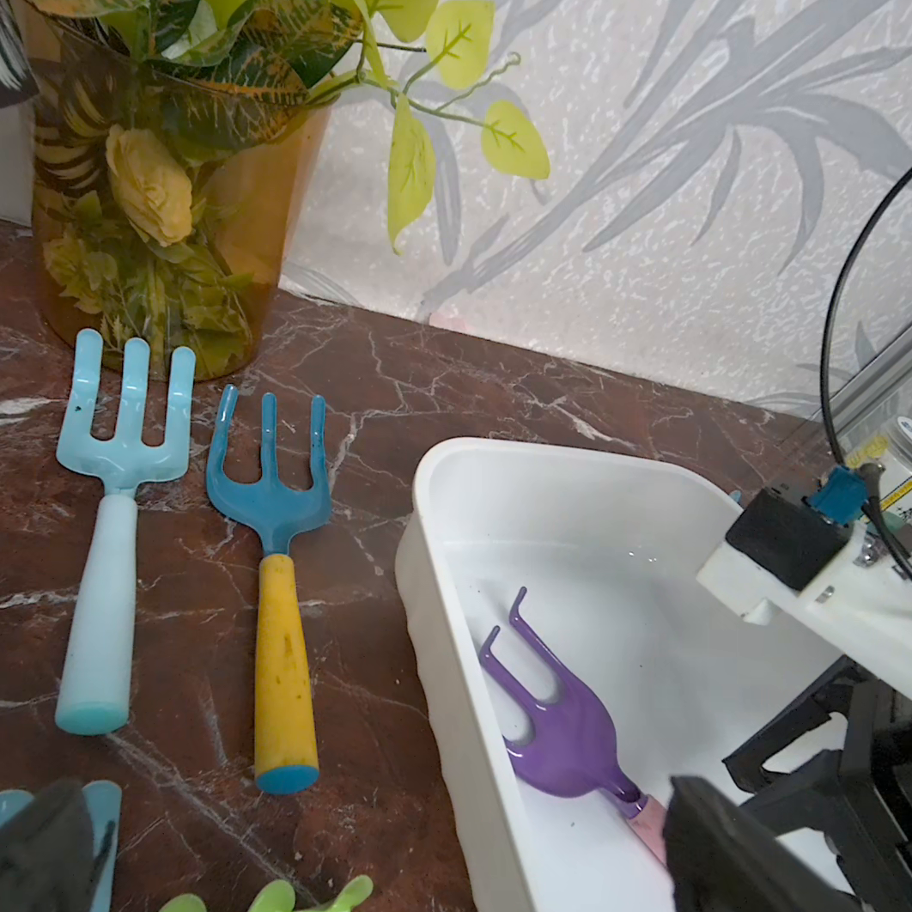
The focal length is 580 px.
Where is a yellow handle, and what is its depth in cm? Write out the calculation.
Position in the image: (285, 733)
Edges: (286, 556), (286, 793)
Size in pixels = 793 − 556 = 237 px
Real size ≈ 10.1 cm
Distance from the camera = focal length × real size ÷ size in pixels = 580 × 10.1 ÷ 237 = 24.7 cm
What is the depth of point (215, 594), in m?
0.284
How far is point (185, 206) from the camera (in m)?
0.304
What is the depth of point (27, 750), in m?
0.217
